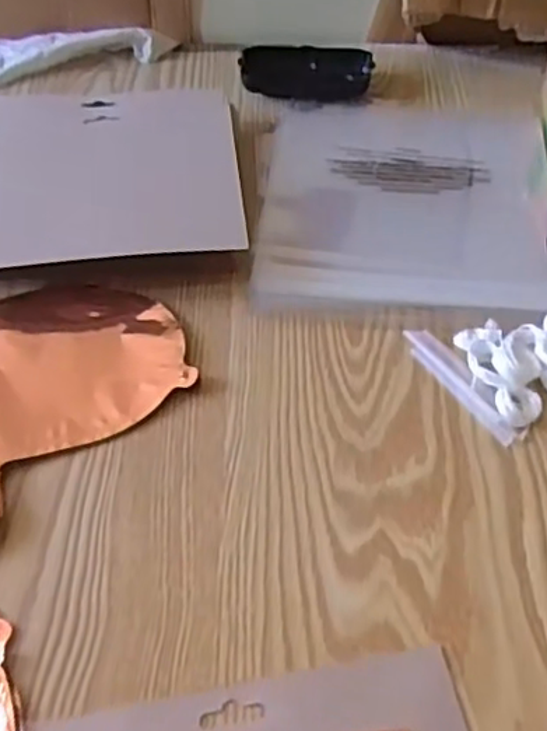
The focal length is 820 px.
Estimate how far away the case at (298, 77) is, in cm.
69.2
